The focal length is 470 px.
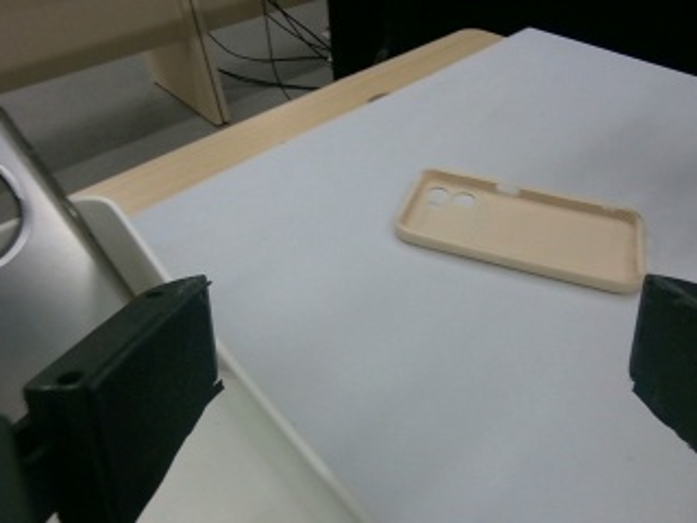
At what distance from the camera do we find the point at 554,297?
294 millimetres

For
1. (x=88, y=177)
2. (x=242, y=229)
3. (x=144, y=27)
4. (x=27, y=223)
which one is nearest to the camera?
(x=27, y=223)

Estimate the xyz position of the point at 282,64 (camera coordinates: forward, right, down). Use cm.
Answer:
(208.5, -28.6, -85.9)

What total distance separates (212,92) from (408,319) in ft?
5.33

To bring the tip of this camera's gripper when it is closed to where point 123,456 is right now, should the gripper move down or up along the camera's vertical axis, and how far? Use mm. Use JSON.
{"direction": "down", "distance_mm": 20}

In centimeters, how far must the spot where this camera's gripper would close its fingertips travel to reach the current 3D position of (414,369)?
16.2

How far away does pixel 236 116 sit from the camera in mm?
1796

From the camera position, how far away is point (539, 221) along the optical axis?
0.34m

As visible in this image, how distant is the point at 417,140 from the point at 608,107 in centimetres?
20.1

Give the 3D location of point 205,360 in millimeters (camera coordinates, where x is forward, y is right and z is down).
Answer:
(92, -27, 19)

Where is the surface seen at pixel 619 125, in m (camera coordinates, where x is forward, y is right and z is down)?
(0.426, 0.256, -0.129)

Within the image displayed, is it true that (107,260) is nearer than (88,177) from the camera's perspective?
Yes

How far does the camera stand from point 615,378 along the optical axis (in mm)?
251

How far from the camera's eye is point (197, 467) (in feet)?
0.77

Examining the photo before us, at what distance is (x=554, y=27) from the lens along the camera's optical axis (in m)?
1.10

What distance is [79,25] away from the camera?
1371 millimetres

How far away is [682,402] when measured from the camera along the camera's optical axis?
0.257 feet

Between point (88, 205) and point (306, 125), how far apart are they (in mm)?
301

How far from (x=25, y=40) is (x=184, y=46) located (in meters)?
0.47

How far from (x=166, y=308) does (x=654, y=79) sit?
0.57m

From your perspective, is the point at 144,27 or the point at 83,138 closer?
the point at 144,27

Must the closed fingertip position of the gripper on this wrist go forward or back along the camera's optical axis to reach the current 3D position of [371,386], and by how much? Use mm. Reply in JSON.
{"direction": "forward", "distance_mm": 146}

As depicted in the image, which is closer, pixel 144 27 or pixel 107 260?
pixel 107 260

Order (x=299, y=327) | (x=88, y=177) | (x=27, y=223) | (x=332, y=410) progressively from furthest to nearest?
(x=88, y=177) → (x=299, y=327) → (x=332, y=410) → (x=27, y=223)

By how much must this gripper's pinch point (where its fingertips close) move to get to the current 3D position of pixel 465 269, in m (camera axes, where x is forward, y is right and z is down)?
(0.204, 0.061, -0.002)

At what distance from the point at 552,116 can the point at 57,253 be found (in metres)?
0.42

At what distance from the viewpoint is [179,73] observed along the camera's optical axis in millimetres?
1797
